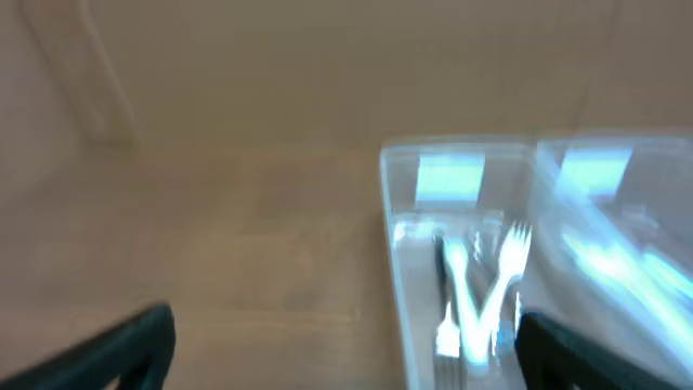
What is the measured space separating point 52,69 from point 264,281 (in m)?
0.563

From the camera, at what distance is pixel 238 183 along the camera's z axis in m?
0.561

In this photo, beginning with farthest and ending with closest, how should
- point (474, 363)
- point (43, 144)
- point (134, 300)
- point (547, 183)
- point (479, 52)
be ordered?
point (43, 144) > point (479, 52) > point (547, 183) > point (134, 300) > point (474, 363)

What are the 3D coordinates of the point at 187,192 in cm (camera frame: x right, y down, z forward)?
(-24.9, -0.5, 54.6)

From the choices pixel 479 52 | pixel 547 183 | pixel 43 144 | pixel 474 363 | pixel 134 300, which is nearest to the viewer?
pixel 474 363

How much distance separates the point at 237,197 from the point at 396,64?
1.090ft

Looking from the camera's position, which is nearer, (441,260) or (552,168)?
(441,260)

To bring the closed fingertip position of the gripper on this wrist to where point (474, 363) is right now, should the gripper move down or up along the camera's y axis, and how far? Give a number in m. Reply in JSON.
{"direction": "down", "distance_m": 0.111}

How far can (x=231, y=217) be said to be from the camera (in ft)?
1.600

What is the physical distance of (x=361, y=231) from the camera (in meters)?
0.452

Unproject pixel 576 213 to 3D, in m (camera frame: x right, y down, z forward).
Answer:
(0.299, 0.024, 0.457)

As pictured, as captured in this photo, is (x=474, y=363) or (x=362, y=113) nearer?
(x=474, y=363)

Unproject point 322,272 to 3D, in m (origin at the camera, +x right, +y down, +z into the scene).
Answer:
(-0.029, 0.086, 0.395)

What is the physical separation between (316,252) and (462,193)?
20.3 centimetres

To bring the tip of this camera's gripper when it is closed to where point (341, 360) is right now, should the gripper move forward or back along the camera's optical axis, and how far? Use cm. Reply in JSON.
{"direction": "forward", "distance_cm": 21.3}

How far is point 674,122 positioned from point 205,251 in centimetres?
80.1

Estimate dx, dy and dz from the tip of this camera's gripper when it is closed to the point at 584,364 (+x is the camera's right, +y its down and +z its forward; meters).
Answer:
(0.047, 0.000, -0.027)

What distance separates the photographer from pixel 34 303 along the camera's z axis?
0.373 m

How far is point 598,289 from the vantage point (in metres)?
0.353

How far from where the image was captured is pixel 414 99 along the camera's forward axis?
610 mm

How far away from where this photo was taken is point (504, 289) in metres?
0.365

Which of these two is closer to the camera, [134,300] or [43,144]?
[134,300]

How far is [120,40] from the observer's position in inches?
22.36

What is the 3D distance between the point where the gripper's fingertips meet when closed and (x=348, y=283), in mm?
293

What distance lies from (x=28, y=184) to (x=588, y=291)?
817 millimetres

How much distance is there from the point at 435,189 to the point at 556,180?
0.524 ft

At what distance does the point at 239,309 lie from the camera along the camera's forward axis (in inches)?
14.11
